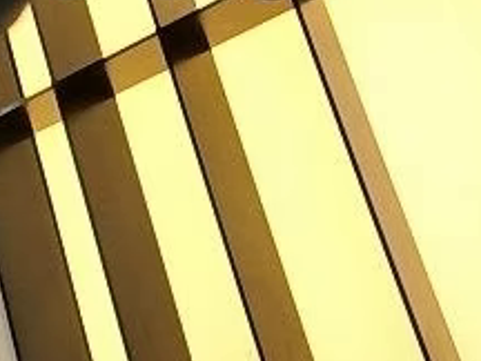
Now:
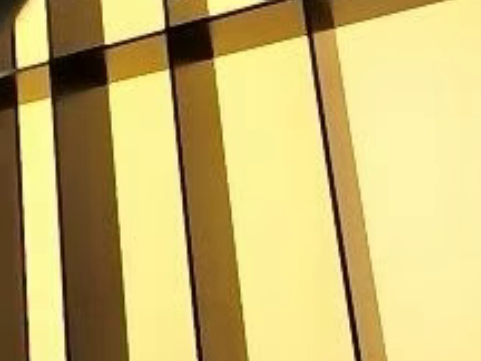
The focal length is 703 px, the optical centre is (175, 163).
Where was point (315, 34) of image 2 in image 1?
[303, 4]
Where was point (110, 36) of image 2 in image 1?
[107, 49]
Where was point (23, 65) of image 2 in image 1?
[29, 94]
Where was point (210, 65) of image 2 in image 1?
[208, 56]
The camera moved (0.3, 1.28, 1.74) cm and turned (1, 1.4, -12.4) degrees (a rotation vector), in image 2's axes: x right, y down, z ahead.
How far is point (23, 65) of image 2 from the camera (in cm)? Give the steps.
Match in image 1: (29, 94)
Lens distortion: small
Without the rotation = (29, 94) rotated by (-1, -1.4, 12.4) degrees = (28, 74)
Parallax in y = 74 - 65 = 9 px, too small to triangulate
Estimated depth ≈ 93.0 cm
